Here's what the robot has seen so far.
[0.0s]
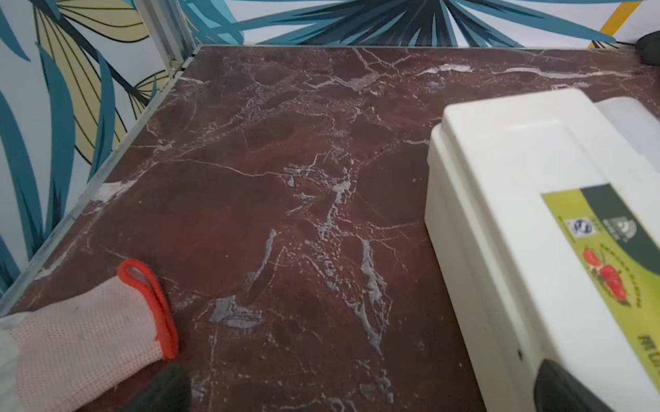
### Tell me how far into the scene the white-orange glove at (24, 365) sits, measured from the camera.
203 millimetres

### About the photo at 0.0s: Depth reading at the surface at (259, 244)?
248 millimetres

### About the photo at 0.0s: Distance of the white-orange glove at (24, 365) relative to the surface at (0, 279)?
141 millimetres

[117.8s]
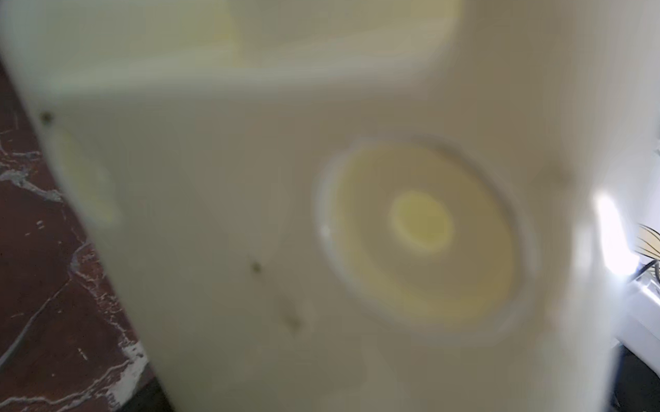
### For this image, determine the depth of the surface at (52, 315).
212 millimetres

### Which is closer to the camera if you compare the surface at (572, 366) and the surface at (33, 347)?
The surface at (572, 366)

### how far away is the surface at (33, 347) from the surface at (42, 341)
4 millimetres

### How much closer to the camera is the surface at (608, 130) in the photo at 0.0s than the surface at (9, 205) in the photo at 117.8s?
57 millimetres

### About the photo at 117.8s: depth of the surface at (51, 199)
224 millimetres

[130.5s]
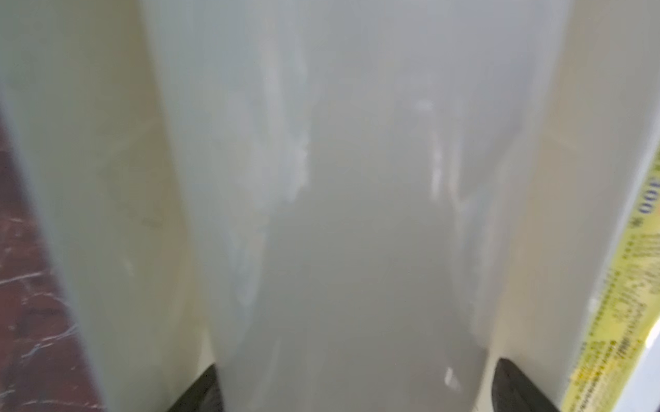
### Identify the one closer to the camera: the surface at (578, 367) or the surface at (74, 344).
The surface at (578, 367)

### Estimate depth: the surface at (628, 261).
102 millimetres

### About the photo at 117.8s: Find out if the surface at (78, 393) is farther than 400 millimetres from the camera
No

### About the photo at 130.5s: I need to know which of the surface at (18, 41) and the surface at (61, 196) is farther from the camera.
The surface at (61, 196)

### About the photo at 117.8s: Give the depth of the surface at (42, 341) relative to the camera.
206 millimetres

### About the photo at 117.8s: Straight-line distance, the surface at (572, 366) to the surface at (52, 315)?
249 millimetres

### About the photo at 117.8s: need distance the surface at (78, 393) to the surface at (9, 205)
104 millimetres

